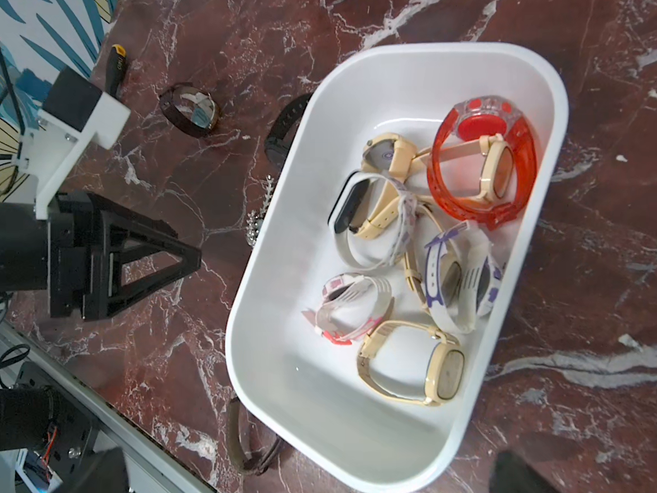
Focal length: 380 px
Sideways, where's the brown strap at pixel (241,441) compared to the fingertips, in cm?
Left by 5.2 centimeters
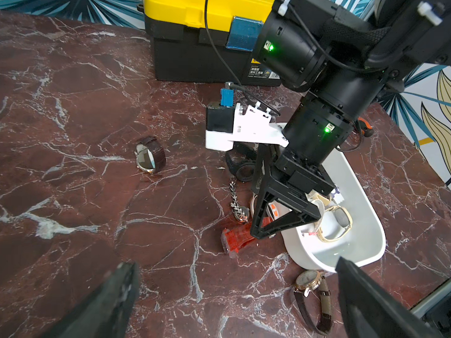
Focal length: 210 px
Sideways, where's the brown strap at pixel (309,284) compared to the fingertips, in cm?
Right by 10.0 centimeters
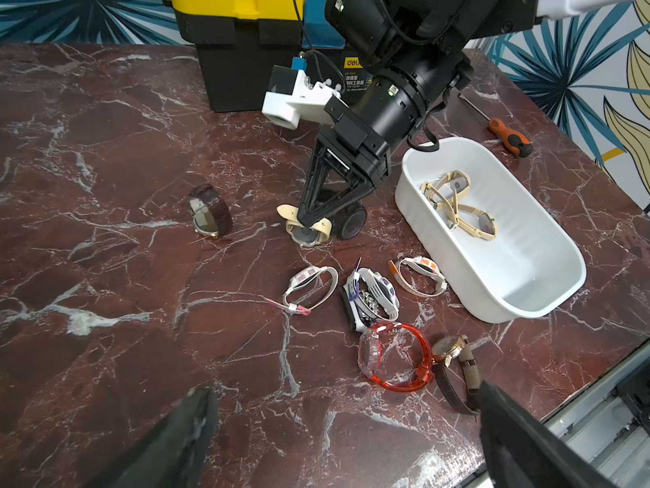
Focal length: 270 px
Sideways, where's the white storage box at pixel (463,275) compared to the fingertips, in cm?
Right by 13.6 centimeters
